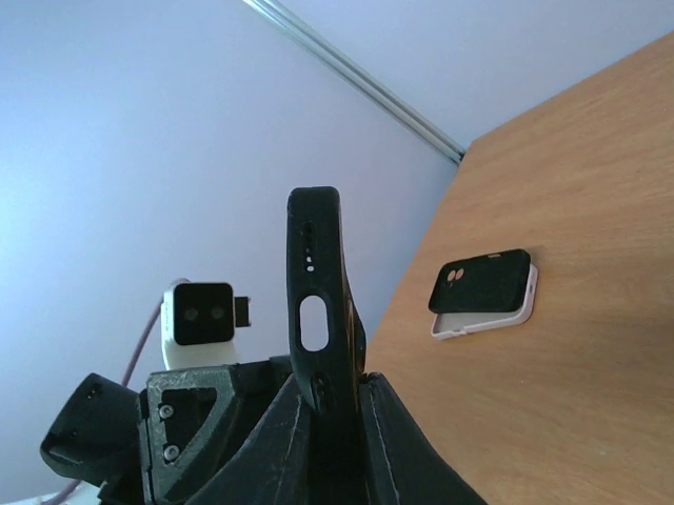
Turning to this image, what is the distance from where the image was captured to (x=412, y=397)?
1.724 ft

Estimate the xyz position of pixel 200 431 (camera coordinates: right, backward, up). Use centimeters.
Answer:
(-6.3, -19.4, -8.6)

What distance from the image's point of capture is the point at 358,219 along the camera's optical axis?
823 millimetres

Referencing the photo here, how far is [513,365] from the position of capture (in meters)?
0.41

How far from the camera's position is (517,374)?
39.8 centimetres

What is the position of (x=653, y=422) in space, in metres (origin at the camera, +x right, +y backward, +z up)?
(0.214, -0.274, -0.116)

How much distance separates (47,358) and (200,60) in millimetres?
560

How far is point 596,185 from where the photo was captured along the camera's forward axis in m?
0.45

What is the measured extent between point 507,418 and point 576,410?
0.07 m

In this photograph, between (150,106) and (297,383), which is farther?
(150,106)

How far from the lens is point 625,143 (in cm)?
45.2

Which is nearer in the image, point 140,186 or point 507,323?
point 507,323

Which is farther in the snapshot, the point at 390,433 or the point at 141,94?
the point at 141,94

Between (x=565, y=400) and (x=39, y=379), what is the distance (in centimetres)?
70.4

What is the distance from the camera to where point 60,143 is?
65.6cm

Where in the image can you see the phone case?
[316,316]

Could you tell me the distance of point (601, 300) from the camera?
363 mm

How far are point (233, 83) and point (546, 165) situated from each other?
0.55 metres
